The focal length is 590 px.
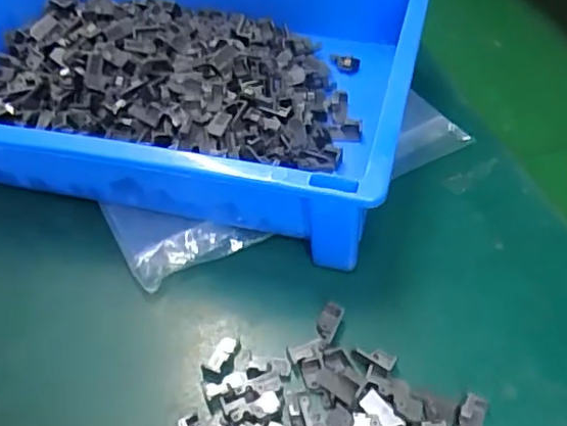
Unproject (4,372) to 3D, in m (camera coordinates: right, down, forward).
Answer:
(-0.138, 0.078, 0.304)

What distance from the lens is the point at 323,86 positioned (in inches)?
15.27

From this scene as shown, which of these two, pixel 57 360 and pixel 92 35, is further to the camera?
pixel 92 35

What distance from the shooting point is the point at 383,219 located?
34.7 cm

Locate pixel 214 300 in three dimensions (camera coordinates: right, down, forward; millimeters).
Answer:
(-37, 46, 320)

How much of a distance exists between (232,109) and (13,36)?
0.609 ft

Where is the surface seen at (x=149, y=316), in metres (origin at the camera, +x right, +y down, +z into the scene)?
(-0.070, 0.053, 0.316)

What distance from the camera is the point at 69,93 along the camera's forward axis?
1.254ft

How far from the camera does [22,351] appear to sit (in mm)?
310

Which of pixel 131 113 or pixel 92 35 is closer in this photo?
pixel 131 113

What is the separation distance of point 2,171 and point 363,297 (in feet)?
0.75

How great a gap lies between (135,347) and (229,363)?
0.167ft

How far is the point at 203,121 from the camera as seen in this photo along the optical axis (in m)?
0.35

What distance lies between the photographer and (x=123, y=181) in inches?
12.96

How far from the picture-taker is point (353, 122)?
373mm

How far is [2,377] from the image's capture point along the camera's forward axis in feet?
0.99

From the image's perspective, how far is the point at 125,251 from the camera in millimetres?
333

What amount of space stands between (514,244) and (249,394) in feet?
0.55

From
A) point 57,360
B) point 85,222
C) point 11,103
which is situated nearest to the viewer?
point 57,360

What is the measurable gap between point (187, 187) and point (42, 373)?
0.12 meters

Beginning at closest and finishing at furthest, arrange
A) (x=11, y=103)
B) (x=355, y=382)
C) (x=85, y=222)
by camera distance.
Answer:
1. (x=355, y=382)
2. (x=85, y=222)
3. (x=11, y=103)

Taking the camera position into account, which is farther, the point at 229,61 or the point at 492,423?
the point at 229,61

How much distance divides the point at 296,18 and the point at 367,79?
7.6 centimetres
